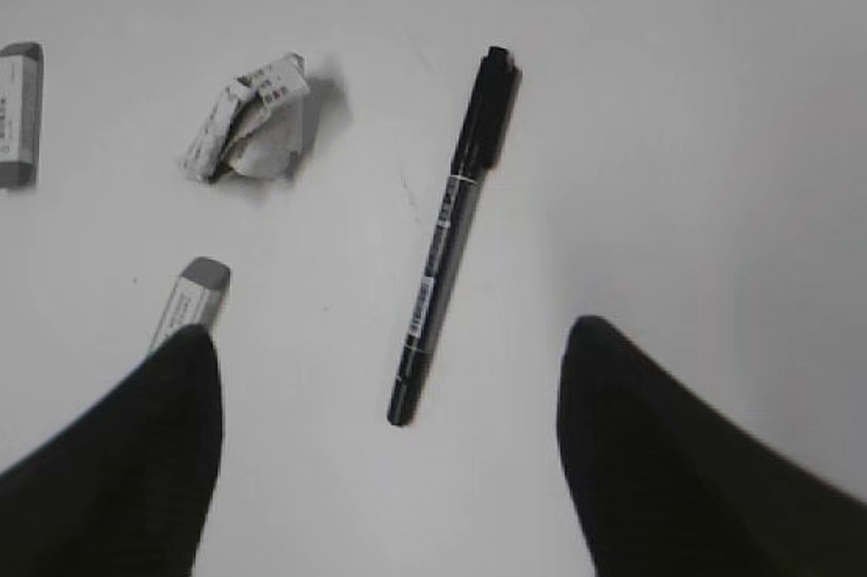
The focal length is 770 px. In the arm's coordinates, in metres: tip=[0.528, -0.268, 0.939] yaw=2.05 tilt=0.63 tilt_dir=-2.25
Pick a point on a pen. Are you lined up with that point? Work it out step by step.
Pen: at (484, 125)
Where the gripper would land, going straight down: (508, 353)
Offset right in the picture ≈ -0.005 m
Offset up in the picture ≈ 0.080 m
Picture right, in the arm's axes = (cos(yaw), sin(yaw)) = (cos(2.05), sin(2.05)) = (-0.461, 0.887)
Picture up, in the arm's axes = (-sin(yaw), cos(yaw)) = (-0.887, -0.461)
Move = offset right × picture right + offset up × picture up = -0.005 × (-0.461, 0.887) + 0.080 × (-0.887, -0.461) = (-0.069, -0.041) m
Target = tip + move = (0.528, -0.268) + (-0.069, -0.041) = (0.459, -0.309) m
Length of the move = √((-0.069)² + (-0.041)²) = 0.080 m
Lined up (within 0.02 m)? 0.080 ≥ 0.02, so no
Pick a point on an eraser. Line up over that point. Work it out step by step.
Eraser: at (17, 63)
Where the gripper would land, going straight down: (508, 353)
Offset right in the picture ≈ -0.199 m
Offset up in the picture ≈ 0.122 m
Picture right, in the arm's axes = (cos(yaw), sin(yaw)) = (cos(2.05), sin(2.05)) = (-0.461, 0.887)
Picture up, in the arm's axes = (-sin(yaw), cos(yaw)) = (-0.887, -0.461)
Move = offset right × picture right + offset up × picture up = -0.199 × (-0.461, 0.887) + 0.122 × (-0.887, -0.461) = (-0.016, -0.233) m
Target = tip + move = (0.528, -0.268) + (-0.016, -0.233) = (0.512, -0.501) m
Length of the move = √((-0.016)² + (-0.233)²) = 0.234 m
Lined up already (within 0.02 m)? 0.234 ≥ 0.02, so no
